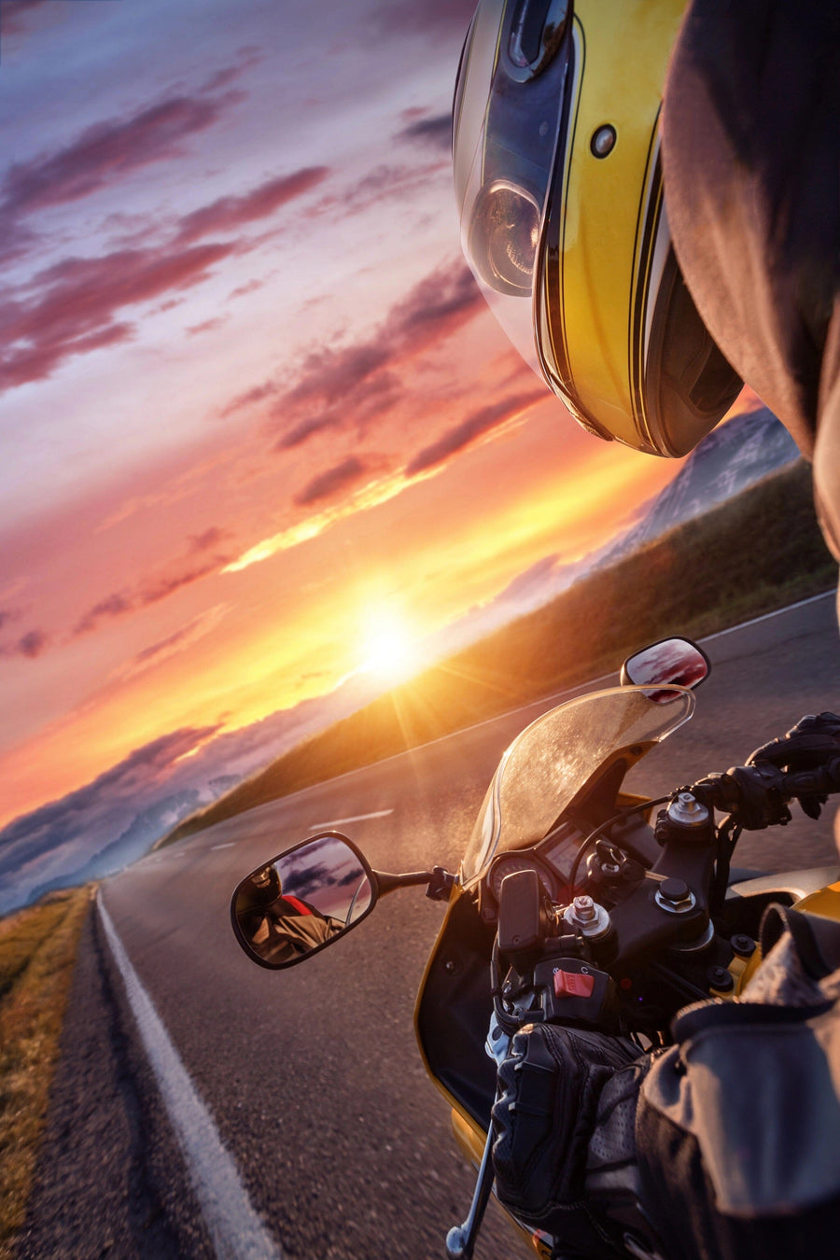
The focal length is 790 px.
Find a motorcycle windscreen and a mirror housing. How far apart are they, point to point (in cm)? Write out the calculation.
Motorcycle windscreen: at (567, 763), depth ~ 90.8 cm
Mirror housing: at (302, 900), depth ~ 90.7 cm
Difference in the image plane ~ 34.3 cm
Depth difference = 90.8 - 90.7 = 0.1 cm
Distance = sqrt(difference in the image plane**2 + depth difference**2) = sqrt(34.3**2 + 0.1**2) = 34.3 cm
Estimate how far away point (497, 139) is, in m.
0.825
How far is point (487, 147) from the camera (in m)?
0.837
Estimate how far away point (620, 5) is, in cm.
73.4
